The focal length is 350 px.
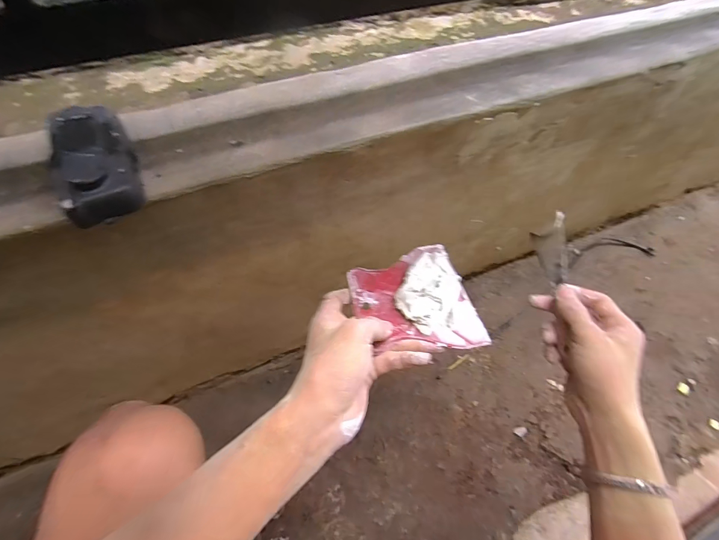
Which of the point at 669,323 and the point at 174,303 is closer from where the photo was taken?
the point at 174,303

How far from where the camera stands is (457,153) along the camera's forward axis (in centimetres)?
38.4

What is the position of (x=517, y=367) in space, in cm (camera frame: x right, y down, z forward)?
(31.8, 19.7, 70.6)

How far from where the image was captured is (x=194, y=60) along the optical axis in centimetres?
133.4

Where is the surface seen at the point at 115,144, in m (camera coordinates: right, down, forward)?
(-0.186, -0.096, 0.268)

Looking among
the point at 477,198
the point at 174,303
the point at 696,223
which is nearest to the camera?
the point at 174,303

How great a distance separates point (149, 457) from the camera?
280 mm

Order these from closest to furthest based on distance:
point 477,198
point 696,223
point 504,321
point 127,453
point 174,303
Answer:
1. point 127,453
2. point 174,303
3. point 477,198
4. point 504,321
5. point 696,223

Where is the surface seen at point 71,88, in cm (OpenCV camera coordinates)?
(-100.7, -63.4, 123.1)

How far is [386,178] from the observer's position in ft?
1.202

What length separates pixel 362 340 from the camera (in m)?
0.263

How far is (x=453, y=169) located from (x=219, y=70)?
1.290 metres

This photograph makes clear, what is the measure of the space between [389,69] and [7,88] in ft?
4.701

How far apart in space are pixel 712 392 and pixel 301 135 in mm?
942

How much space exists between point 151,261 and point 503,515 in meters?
0.642

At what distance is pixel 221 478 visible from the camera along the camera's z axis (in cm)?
23.4

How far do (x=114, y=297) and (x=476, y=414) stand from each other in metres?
0.598

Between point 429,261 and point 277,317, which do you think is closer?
point 429,261

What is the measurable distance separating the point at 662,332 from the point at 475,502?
1.911 feet

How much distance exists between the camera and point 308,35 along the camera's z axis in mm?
1432

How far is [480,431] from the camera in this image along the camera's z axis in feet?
2.085

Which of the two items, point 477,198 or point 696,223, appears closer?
point 477,198

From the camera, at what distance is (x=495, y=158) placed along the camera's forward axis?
422 mm
